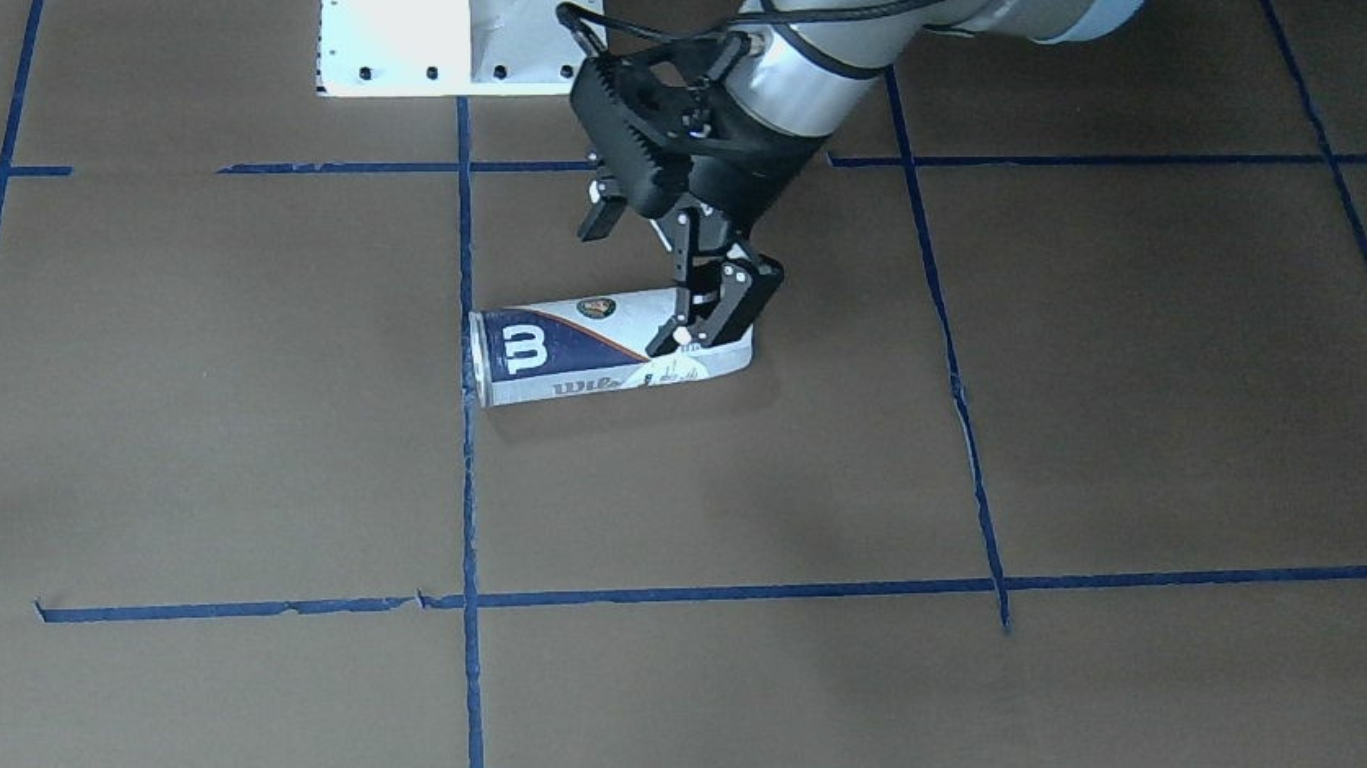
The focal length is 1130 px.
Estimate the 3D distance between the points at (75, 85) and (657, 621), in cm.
70.4
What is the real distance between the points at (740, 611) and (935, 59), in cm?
58.7
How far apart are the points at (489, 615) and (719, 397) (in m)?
0.26
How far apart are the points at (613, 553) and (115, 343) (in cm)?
43.4
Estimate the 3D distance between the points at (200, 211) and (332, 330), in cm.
16.9
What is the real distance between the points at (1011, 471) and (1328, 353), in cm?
32.0
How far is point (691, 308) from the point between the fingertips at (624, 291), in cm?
7.4
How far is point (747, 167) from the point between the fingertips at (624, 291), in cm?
14.8
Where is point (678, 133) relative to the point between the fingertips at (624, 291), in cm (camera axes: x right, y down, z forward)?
1.3, -4.7, -17.7
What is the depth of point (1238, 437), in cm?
92.1
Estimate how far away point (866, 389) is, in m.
0.92
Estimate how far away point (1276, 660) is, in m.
0.85
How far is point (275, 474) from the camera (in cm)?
86.8
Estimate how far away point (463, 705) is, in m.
0.80
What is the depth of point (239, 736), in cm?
78.5
